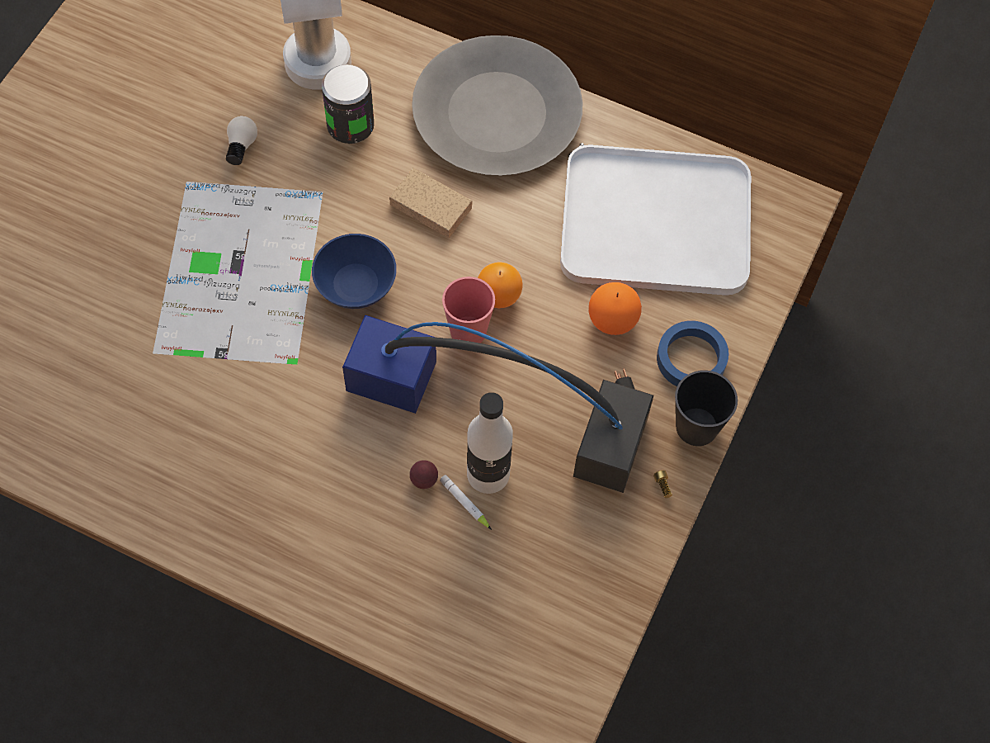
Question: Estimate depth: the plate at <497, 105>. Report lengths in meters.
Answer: 2.44 m or so.

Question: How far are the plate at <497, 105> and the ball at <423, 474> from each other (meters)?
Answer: approx 0.65 m

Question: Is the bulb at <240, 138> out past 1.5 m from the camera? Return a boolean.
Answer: true

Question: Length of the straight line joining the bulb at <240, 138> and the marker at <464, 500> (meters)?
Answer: Around 0.68 m, point to point.

